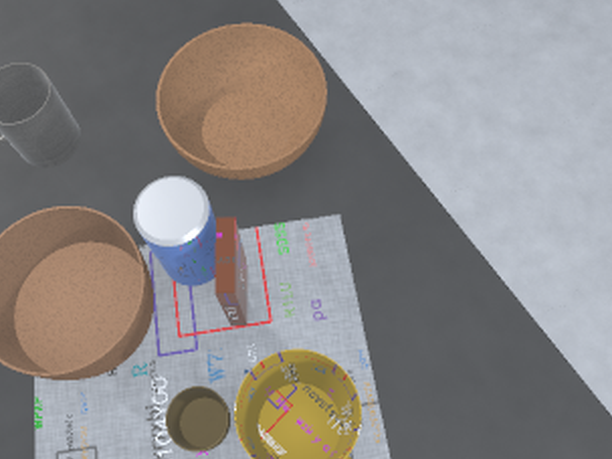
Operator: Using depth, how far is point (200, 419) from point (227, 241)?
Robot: 18cm
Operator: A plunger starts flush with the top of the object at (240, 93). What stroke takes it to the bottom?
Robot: 7cm
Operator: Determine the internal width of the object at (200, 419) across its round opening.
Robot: 5cm
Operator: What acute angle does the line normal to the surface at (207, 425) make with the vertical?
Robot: 0°
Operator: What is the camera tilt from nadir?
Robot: 22°
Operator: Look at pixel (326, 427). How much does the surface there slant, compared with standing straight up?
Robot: 90°
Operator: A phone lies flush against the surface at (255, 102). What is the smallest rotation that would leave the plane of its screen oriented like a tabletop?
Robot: 1°
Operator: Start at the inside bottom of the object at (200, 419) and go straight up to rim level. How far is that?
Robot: 4cm
